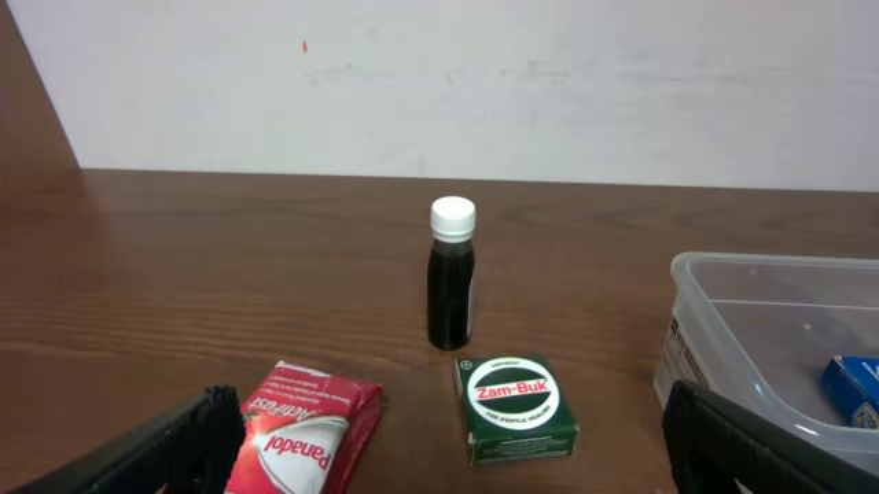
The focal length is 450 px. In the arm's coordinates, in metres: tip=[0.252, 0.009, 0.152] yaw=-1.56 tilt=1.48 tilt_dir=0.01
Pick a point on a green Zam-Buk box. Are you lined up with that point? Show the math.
Green Zam-Buk box: pixel (523, 427)
Spot straight below the gripper: below the image
Offset right in the image ≈ 0.053 m
Offset up in the image ≈ 0.102 m
Image right, in the arm's axes = (cos(yaw), sin(yaw)) = (cos(-1.56), sin(-1.56)) = (0.011, -1.000)
Image up, in the arm's axes = (-sin(yaw), cos(yaw)) = (1.000, 0.011)
Move = offset right × image right + offset up × image up = 0.053 × (0.011, -1.000) + 0.102 × (1.000, 0.011) = (0.103, -0.052) m
New position = tip + move = (0.252, 0.009) + (0.103, -0.052) = (0.355, -0.043) m
Length of the move = √(0.103² + (-0.052)²) = 0.115 m
Lined up (within 0.02 m)? 0.115 ≥ 0.02, so no
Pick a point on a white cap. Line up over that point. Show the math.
White cap: pixel (453, 212)
Spot straight below the gripper: below the image
Offset right in the image ≈ 0.010 m
Offset up in the image ≈ 0.196 m
Image right, in the arm's axes = (cos(yaw), sin(yaw)) = (cos(-1.56), sin(-1.56)) = (0.011, -1.000)
Image up, in the arm's axes = (-sin(yaw), cos(yaw)) = (1.000, 0.011)
Move = offset right × image right + offset up × image up = 0.010 × (0.011, -1.000) + 0.196 × (1.000, 0.011) = (0.196, -0.008) m
New position = tip + move = (0.252, 0.009) + (0.196, -0.008) = (0.448, 0.001) m
Length of the move = √(0.196² + (-0.008)²) = 0.196 m
Lined up before the move (within 0.02 m)? 0.196 ≥ 0.02, so no
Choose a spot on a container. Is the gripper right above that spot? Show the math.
Container: pixel (773, 313)
Spot straight below the gripper: below the image
Offset right in the image ≈ 0.219 m
Offset up in the image ≈ 0.160 m
Image right, in the arm's axes = (cos(yaw), sin(yaw)) = (cos(-1.56), sin(-1.56)) = (0.011, -1.000)
Image up, in the arm's axes = (-sin(yaw), cos(yaw)) = (1.000, 0.011)
Move = offset right × image right + offset up × image up = 0.219 × (0.011, -1.000) + 0.160 × (1.000, 0.011) = (0.162, -0.217) m
New position = tip + move = (0.252, 0.009) + (0.162, -0.217) = (0.414, -0.208) m
Length of the move = √(0.162² + (-0.217)²) = 0.271 m
Lined up (within 0.02 m)? 0.271 ≥ 0.02, so no
